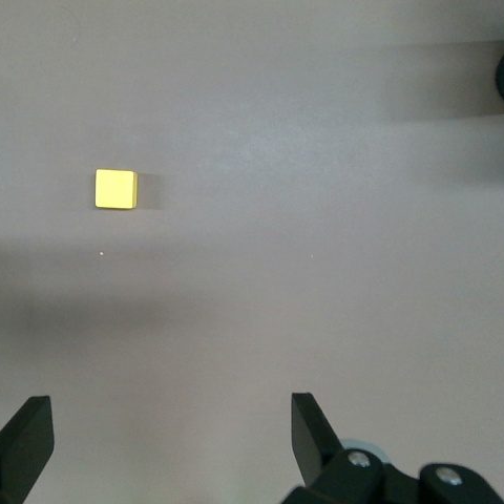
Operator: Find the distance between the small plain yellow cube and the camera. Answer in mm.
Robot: around 539 mm
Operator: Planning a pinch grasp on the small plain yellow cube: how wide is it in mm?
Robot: around 55 mm
